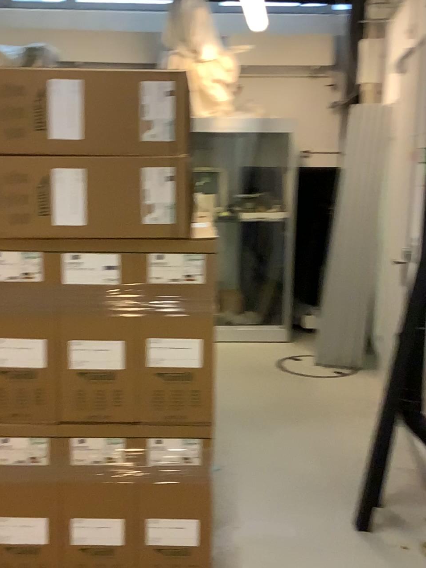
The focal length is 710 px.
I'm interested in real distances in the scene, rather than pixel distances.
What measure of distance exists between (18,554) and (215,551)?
2.86 feet

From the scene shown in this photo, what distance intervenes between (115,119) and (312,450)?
247 centimetres

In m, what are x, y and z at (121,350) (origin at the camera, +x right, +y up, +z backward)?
(-0.30, -0.22, -2.30)

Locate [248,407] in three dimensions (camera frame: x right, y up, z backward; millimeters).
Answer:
(234, -814, -4690)

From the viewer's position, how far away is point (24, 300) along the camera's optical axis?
7.44 feet

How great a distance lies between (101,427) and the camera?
2.34m

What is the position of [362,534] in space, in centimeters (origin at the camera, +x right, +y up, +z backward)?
(65, -109, -310)

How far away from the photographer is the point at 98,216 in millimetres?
2218

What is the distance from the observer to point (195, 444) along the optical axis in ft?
7.78

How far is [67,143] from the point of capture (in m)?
2.18

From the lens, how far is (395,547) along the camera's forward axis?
9.92ft

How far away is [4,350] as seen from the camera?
2298 millimetres

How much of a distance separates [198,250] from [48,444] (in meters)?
0.82

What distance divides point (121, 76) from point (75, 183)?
0.36 metres

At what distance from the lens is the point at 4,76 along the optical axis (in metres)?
2.16

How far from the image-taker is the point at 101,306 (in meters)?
2.27
